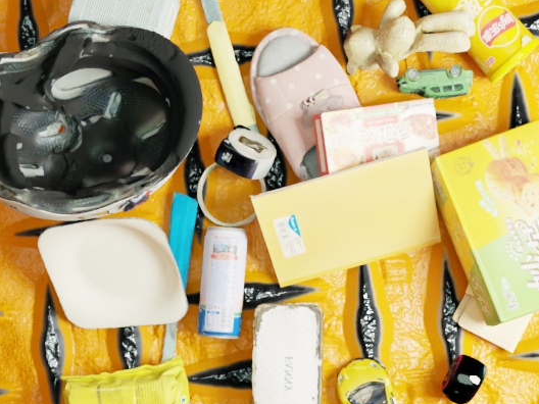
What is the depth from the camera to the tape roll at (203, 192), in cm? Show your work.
Opposite edges: (206, 166), (250, 223)
True size across the line of sight ≈ 8.9 cm
Apparent size = √((250 - 206)² + (223 - 166)²) = 72 px
Focal length ≈ 940 px
Distance from the camera = focal length × true size / apparent size = 940 × 8.9 / 72 = 116.2 cm
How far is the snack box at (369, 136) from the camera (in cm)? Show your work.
Opposite edges: (316, 145), (437, 126)
True size across the line of sight ≈ 14.4 cm
Apparent size = √((437 - 316)² + (145 - 126)²) = 122 px
Distance from the camera = focal length × true size / apparent size = 940 × 14.4 / 122 = 111.0 cm
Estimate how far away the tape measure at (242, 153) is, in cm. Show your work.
Opposite edges: (221, 141), (272, 166)
True size across the line of sight ≈ 6.9 cm
Apparent size = √((272 - 221)² + (166 - 141)²) = 57 px
Distance from the camera = focal length × true size / apparent size = 940 × 6.9 / 57 = 113.8 cm
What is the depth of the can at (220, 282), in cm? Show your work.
Opposite edges: (227, 226), (218, 337)
True size across the line of sight ≈ 13.6 cm
Apparent size = √((227 - 218)² + (337 - 226)²) = 111 px
Distance from the camera = focal length × true size / apparent size = 940 × 13.6 / 111 = 115.2 cm
